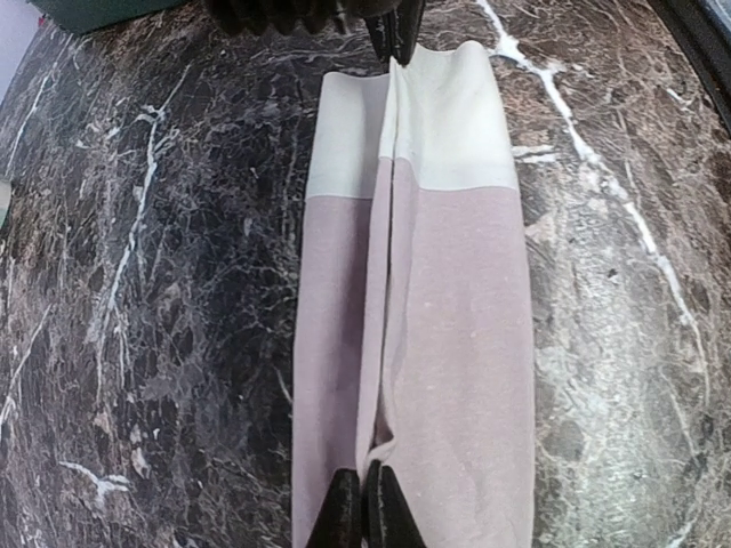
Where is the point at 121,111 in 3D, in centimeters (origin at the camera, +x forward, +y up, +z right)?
(24.0, 12.4, -17.6)

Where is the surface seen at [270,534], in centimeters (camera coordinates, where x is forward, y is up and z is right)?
(14.4, -11.4, -3.8)

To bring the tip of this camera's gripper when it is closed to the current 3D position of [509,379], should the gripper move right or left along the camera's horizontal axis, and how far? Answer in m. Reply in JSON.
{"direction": "right", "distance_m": 0.054}

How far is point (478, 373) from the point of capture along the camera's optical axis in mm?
137

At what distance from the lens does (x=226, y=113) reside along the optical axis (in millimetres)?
206

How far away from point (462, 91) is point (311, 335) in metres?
0.130

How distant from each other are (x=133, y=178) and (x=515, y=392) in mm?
240

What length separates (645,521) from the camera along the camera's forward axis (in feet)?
0.348

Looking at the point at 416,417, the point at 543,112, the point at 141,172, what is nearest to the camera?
the point at 416,417

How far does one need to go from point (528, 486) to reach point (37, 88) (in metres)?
0.572

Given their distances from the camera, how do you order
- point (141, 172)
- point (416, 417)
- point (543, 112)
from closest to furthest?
point (416, 417), point (543, 112), point (141, 172)

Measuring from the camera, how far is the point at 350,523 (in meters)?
0.066

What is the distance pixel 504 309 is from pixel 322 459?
0.298ft

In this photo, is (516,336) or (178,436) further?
(178,436)

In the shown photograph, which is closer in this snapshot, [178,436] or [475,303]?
[475,303]

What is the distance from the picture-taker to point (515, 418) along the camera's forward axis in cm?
13.0

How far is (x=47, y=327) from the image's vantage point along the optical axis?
21.0 cm

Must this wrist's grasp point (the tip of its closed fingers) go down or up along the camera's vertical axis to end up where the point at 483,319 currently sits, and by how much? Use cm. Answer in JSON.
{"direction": "up", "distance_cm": 3.8}

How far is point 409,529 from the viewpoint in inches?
2.44

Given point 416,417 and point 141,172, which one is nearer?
point 416,417

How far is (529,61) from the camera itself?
167 mm

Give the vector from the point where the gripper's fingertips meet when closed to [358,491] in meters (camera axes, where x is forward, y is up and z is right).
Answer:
(-0.015, 0.006, -0.002)

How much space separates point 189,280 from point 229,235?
0.031 metres

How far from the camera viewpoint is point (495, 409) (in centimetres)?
13.2

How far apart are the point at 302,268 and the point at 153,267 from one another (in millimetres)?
91

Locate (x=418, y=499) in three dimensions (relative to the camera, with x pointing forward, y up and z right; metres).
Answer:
(0.129, -0.084, 0.023)

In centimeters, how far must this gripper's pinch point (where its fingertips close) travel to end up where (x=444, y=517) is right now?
5.9
